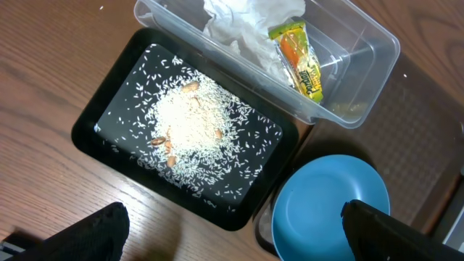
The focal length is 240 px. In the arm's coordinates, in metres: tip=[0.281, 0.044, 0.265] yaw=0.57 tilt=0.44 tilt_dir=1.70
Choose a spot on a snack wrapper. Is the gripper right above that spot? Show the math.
Snack wrapper: at (288, 35)
Going straight down, the gripper lands at: (197, 142)
Gap right in the image: about 0.125 m
Gap up in the image: about 0.154 m
Image right, in the arm's axes = (cos(yaw), sin(yaw)) = (cos(0.57), sin(0.57)) = (0.842, 0.540)
Image up, in the arm's axes = (-sin(yaw), cos(yaw)) = (-0.540, 0.842)
Move = gap right * image right + gap up * image up = 0.125 * (0.842, 0.540) + 0.154 * (-0.540, 0.842) = (0.022, 0.197) m
Target = tip + move = (0.281, 0.044) + (0.022, 0.197) = (0.303, 0.241) m
Distance to move = sqrt(0.022^2 + 0.197^2) = 0.198 m
Lined up (within 0.02 m)? 0.198 >= 0.02, so no
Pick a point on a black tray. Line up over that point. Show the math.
Black tray: at (94, 145)
Going straight down, the gripper lands at: (197, 142)
Gap right in the image: about -0.145 m
Gap up in the image: about -0.001 m
Image right, in the arm's axes = (cos(yaw), sin(yaw)) = (cos(0.57), sin(0.57)) = (0.842, 0.540)
Image up, in the arm's axes = (-sin(yaw), cos(yaw)) = (-0.540, 0.842)
Move = gap right * image right + gap up * image up = -0.145 * (0.842, 0.540) + (-0.001) * (-0.540, 0.842) = (-0.122, -0.079) m
Target = tip + move = (0.281, 0.044) + (-0.122, -0.079) = (0.159, -0.035) m
Distance to move = sqrt((-0.122)^2 + (-0.079)^2) = 0.145 m
Lined up before moving (within 0.02 m)? 0.145 >= 0.02, so no
